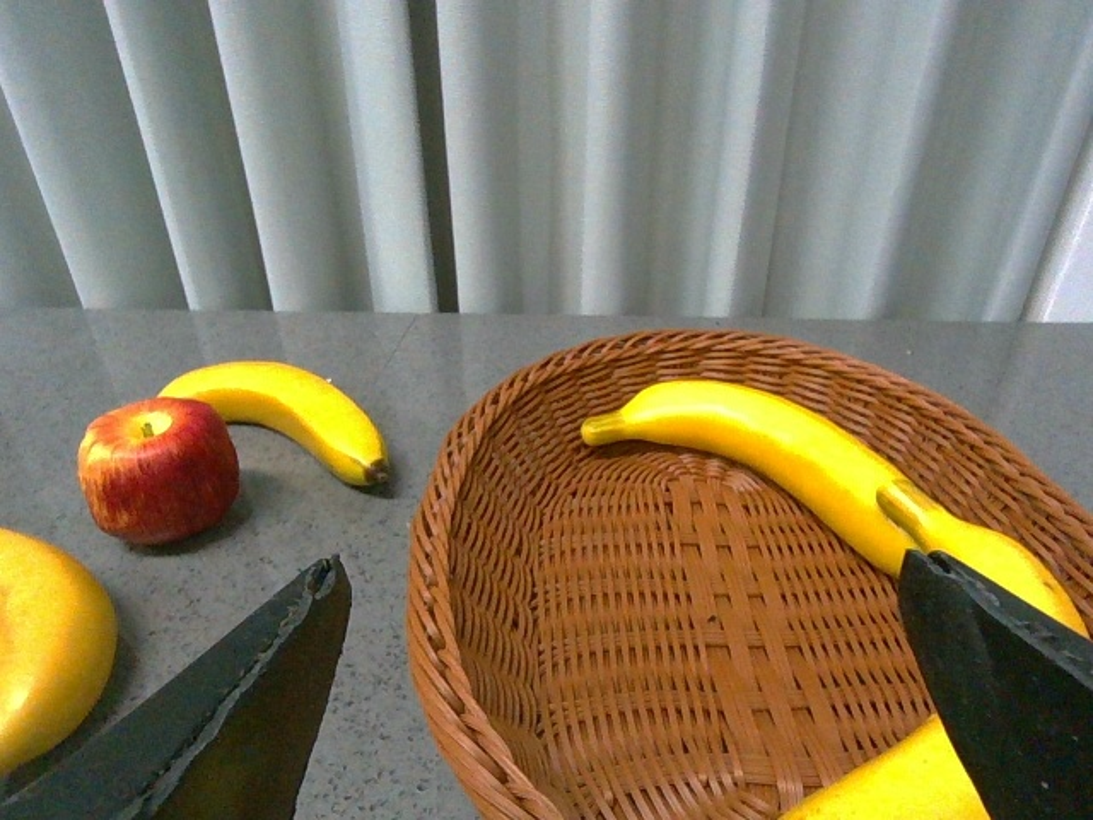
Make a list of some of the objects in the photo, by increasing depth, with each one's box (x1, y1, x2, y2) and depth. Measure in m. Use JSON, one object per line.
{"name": "yellow banana", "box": [0, 528, 118, 776], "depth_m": 0.242}
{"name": "brown wicker basket", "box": [406, 331, 1093, 818], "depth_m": 0.284}
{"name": "yellow banana", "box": [581, 379, 1088, 820], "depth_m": 0.311}
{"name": "red apple", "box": [77, 396, 239, 545], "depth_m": 0.317}
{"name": "yellow banana", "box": [161, 360, 388, 485], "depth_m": 0.407}

